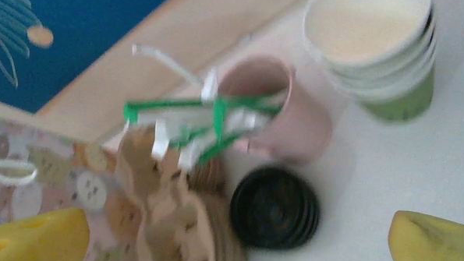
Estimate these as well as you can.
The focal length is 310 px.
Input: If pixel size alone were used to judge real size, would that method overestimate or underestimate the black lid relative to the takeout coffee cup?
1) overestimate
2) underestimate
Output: 2)
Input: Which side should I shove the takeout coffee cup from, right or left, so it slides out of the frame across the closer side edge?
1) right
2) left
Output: 2)
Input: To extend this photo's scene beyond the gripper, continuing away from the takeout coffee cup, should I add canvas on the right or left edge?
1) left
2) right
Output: 1)
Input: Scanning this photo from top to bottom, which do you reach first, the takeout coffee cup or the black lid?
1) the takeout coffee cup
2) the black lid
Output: 1)
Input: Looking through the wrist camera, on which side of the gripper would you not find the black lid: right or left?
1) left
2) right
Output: 1)
